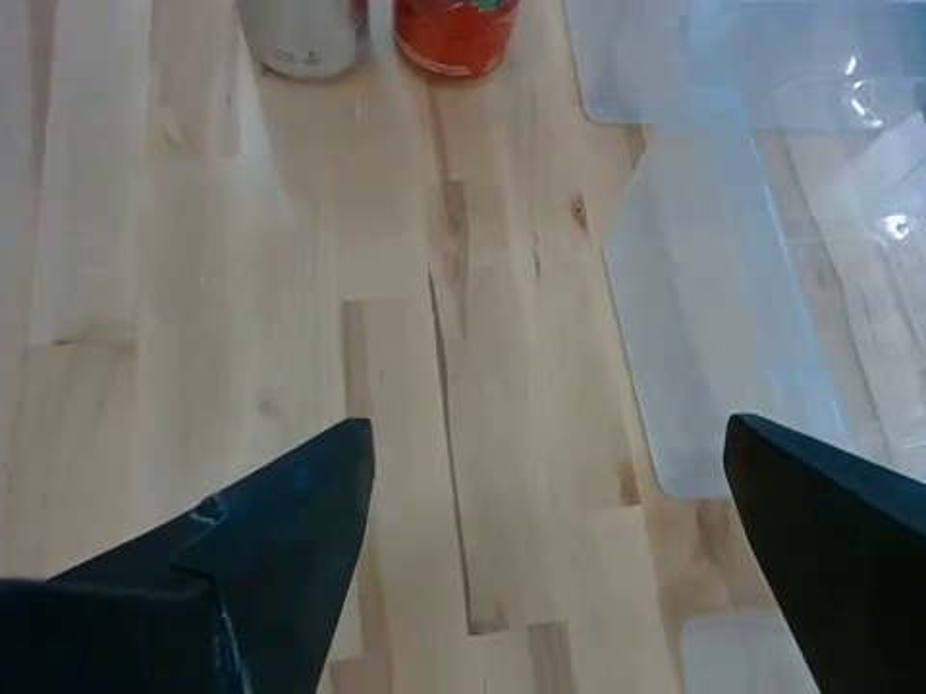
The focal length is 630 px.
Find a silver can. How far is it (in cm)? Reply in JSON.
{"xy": [305, 31], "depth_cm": 29.7}
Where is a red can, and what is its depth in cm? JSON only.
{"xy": [452, 31], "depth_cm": 30.8}
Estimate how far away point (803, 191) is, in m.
0.375
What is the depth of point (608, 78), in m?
0.372
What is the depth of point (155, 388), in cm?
27.1
